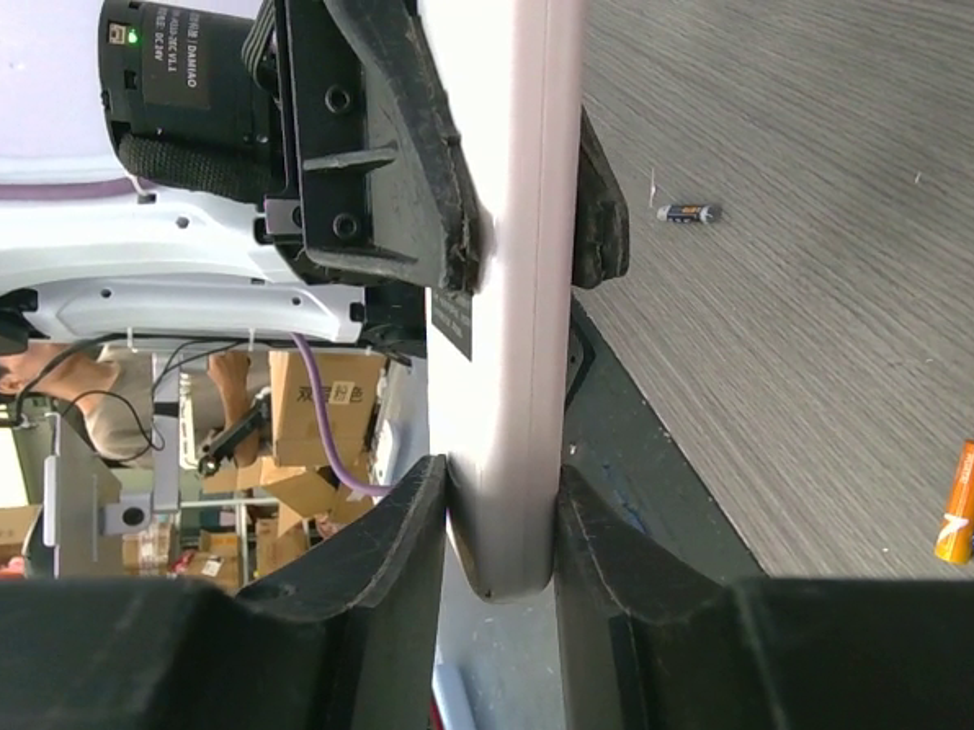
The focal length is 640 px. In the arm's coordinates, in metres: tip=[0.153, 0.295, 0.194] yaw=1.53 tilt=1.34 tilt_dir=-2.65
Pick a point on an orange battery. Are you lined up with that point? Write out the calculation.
Orange battery: at (965, 498)
Going straight down, the gripper lands at: (950, 471)
Offset right in the picture ≈ 0.004 m
Offset up in the picture ≈ -0.009 m
Picture right, in the arm's axes = (cos(yaw), sin(yaw)) = (cos(1.53), sin(1.53)) = (0.041, 0.999)
Picture up, in the arm's axes = (-sin(yaw), cos(yaw)) = (-0.999, 0.041)
Move = offset right × picture right + offset up × picture up = 0.004 × (0.041, 0.999) + (-0.009) × (-0.999, 0.041) = (0.009, 0.004) m
Target = tip + move = (0.153, 0.295) + (0.009, 0.004) = (0.162, 0.299) m
Distance to move = √(0.009² + 0.004²) = 0.010 m
Lined up (within 0.02 m)? 0.010 < 0.02, so yes
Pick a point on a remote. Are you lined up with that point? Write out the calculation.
Remote: at (517, 294)
Going straight down, the gripper lands at: (950, 471)
Offset right in the picture ≈ 0.053 m (measured in the arm's xy plane; from this camera angle, the point appears left of the landing spot)
Offset up in the picture ≈ 0.026 m
Picture right, in the arm's axes = (cos(yaw), sin(yaw)) = (cos(1.53), sin(1.53)) = (0.041, 0.999)
Picture up, in the arm's axes = (-sin(yaw), cos(yaw)) = (-0.999, 0.041)
Move = offset right × picture right + offset up × picture up = 0.053 × (0.041, 0.999) + 0.026 × (-0.999, 0.041) = (-0.024, 0.054) m
Target = tip + move = (0.153, 0.295) + (-0.024, 0.054) = (0.129, 0.349) m
Distance to move = √((-0.024)² + 0.054²) = 0.059 m
Lined up (within 0.02 m)? 0.059 ≥ 0.02, so no
